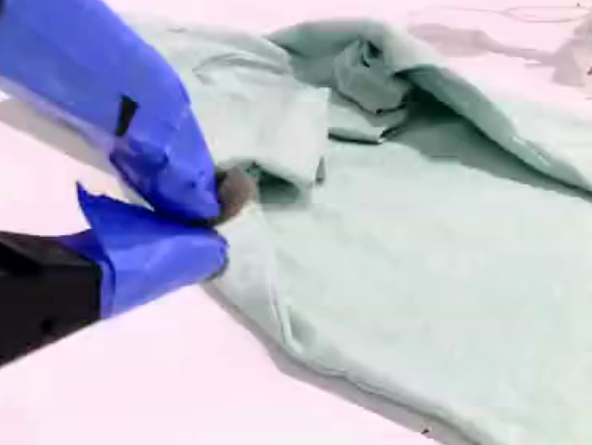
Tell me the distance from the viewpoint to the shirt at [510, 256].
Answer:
roughly 21.1 cm
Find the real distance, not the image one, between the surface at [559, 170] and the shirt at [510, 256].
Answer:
roughly 5.7 cm
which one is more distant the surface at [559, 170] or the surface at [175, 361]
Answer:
the surface at [559, 170]
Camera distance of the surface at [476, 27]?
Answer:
roughly 43.1 cm
